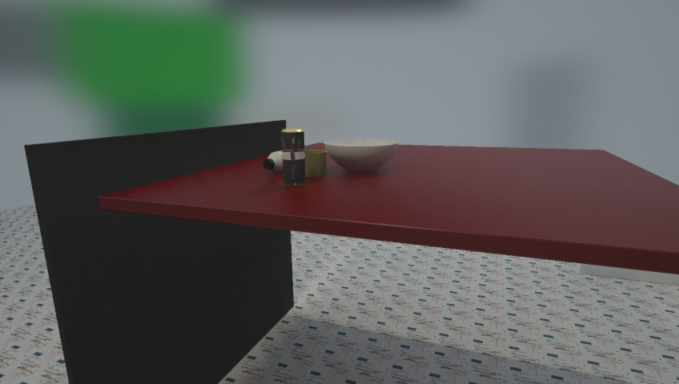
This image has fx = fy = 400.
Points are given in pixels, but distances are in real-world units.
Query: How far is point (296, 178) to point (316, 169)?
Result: 135 millimetres
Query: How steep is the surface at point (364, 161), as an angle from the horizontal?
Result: 49°
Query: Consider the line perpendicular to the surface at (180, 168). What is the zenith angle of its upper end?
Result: 90°
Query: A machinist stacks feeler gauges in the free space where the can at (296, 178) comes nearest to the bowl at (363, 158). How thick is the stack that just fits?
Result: 141 millimetres
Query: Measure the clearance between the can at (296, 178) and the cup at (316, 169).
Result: 75 millimetres
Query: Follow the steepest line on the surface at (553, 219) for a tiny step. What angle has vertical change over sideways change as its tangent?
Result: 0°
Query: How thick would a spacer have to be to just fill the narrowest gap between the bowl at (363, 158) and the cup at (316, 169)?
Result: 12 millimetres
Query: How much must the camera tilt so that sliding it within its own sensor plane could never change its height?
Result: 77°
